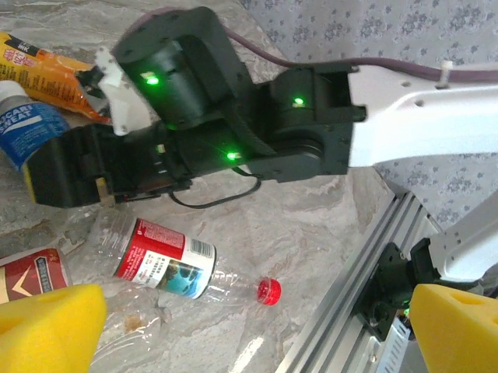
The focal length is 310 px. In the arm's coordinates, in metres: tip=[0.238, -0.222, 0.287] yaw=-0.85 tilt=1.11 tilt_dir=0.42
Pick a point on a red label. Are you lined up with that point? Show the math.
Red label: at (33, 275)
Where the gripper would land, going straight down: (111, 358)
Offset right in the picture ≈ -0.080 m
Offset up in the picture ≈ 0.049 m
Picture right, in the arm's axes = (cos(yaw), sin(yaw)) = (cos(-0.85), sin(-0.85)) = (0.660, -0.751)
Picture up, in the arm's axes = (-sin(yaw), cos(yaw)) = (0.751, 0.660)
Move = offset right · picture right + offset up · picture up = -0.080 · (0.660, -0.751) + 0.049 · (0.751, 0.660) = (-0.016, 0.092) m
Target = tip + move = (0.238, -0.222) + (-0.016, 0.092) = (0.222, -0.130) m
Length of the move = √((-0.016)² + 0.092²) = 0.093 m
Lined up (within 0.02 m)? 0.093 ≥ 0.02, so no
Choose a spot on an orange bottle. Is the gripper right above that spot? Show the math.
Orange bottle: at (43, 73)
Where the gripper would land, going straight down: (111, 358)
Offset right in the picture ≈ -0.144 m
Offset up in the picture ≈ 0.259 m
Picture right, in the arm's axes = (cos(yaw), sin(yaw)) = (cos(-0.85), sin(-0.85)) = (0.660, -0.751)
Picture up, in the arm's axes = (-sin(yaw), cos(yaw)) = (0.751, 0.660)
Move = offset right · picture right + offset up · picture up = -0.144 · (0.660, -0.751) + 0.259 · (0.751, 0.660) = (0.099, 0.279) m
Target = tip + move = (0.238, -0.222) + (0.099, 0.279) = (0.337, 0.057) m
Length of the move = √(0.099² + 0.279²) = 0.296 m
Lined up (within 0.02 m)? 0.296 ≥ 0.02, so no
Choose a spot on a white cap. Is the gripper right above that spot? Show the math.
White cap: at (11, 88)
Where the gripper would land, going straight down: (111, 358)
Offset right in the picture ≈ -0.161 m
Offset up in the picture ≈ 0.227 m
Picture right, in the arm's axes = (cos(yaw), sin(yaw)) = (cos(-0.85), sin(-0.85)) = (0.660, -0.751)
Picture up, in the arm's axes = (-sin(yaw), cos(yaw)) = (0.751, 0.660)
Move = offset right · picture right + offset up · picture up = -0.161 · (0.660, -0.751) + 0.227 · (0.751, 0.660) = (0.064, 0.271) m
Target = tip + move = (0.238, -0.222) + (0.064, 0.271) = (0.302, 0.049) m
Length of the move = √(0.064² + 0.271²) = 0.278 m
Lined up (within 0.02 m)? 0.278 ≥ 0.02, so no
